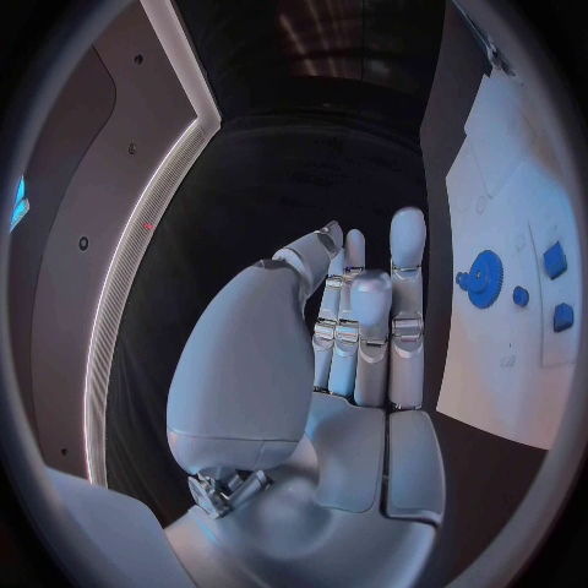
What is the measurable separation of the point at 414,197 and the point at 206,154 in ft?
4.96

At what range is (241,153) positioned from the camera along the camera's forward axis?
37.18 inches

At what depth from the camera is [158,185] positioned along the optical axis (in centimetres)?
91.7

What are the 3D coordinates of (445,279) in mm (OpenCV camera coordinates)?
(260, -20, 219)

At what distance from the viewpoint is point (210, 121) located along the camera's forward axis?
3.583 ft

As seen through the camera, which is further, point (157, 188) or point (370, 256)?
point (157, 188)

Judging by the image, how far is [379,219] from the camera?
59.7cm

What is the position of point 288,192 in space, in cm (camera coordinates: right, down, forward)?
(-3.4, -38.8, 74.0)

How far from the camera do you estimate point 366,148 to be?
708 mm

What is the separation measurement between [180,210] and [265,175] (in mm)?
667

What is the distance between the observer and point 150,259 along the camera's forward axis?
905mm

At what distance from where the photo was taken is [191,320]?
68.7 cm

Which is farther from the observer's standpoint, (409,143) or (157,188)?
(157,188)

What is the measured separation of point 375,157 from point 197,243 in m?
1.01

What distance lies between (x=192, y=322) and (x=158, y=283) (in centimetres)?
41.0

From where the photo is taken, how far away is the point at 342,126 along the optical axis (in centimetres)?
79.3
